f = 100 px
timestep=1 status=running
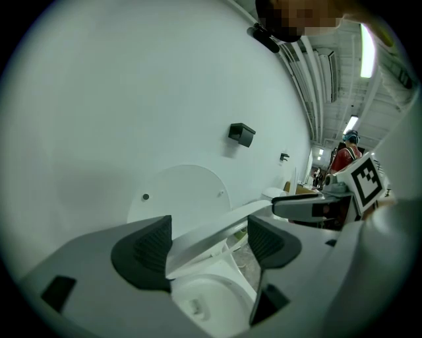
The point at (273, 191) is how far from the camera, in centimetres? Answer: Around 89.0 cm
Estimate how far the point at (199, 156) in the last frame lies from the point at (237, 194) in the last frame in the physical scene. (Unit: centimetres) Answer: Around 56.9 cm
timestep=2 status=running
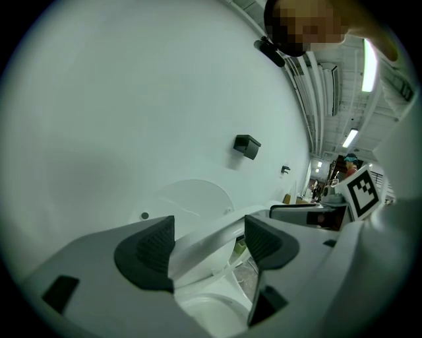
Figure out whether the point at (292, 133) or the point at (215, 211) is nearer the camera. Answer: The point at (215, 211)
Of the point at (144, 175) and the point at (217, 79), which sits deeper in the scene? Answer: The point at (217, 79)
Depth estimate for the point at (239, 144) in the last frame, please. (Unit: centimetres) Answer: Around 64.4 cm
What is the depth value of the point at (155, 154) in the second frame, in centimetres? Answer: Around 41.9 cm
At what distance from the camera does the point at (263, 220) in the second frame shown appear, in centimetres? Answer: Around 7.0 cm
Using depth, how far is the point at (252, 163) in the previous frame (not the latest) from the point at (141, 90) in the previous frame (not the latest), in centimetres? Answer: Around 100.0 cm
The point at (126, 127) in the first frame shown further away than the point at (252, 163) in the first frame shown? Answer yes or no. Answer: No
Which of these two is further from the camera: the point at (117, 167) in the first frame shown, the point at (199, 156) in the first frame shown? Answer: The point at (199, 156) in the first frame shown
